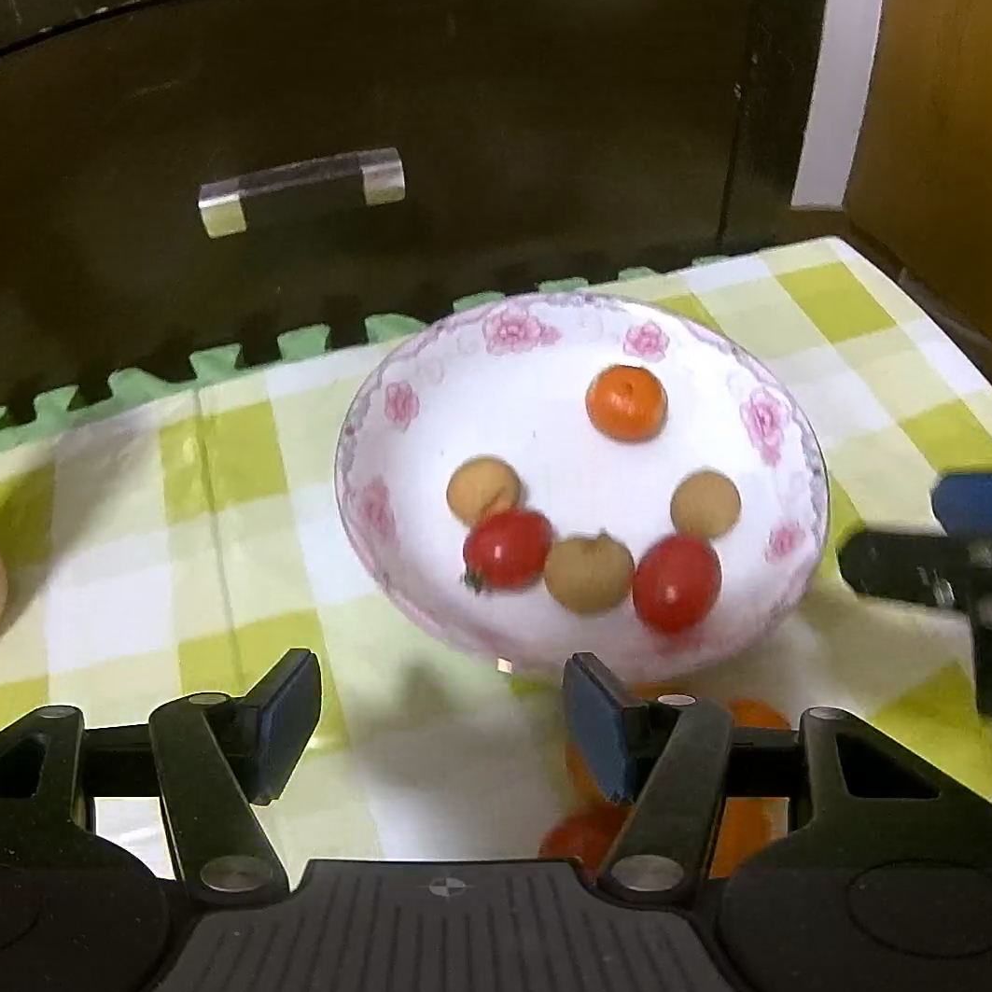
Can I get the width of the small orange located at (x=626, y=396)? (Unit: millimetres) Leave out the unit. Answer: 34
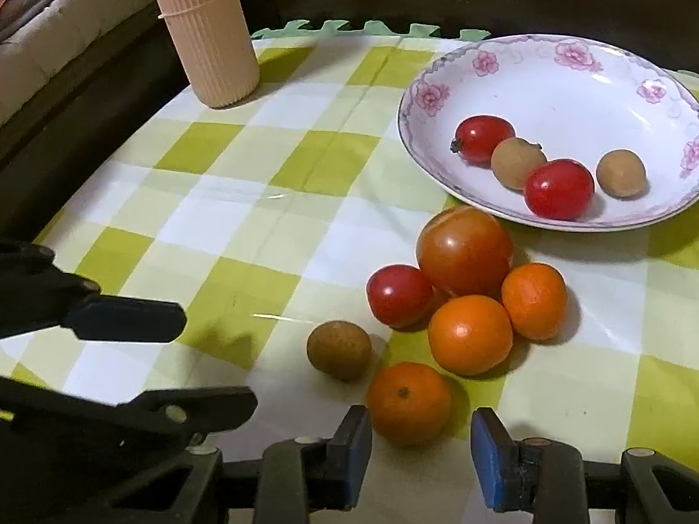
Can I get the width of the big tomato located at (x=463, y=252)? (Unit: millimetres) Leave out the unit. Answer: 41
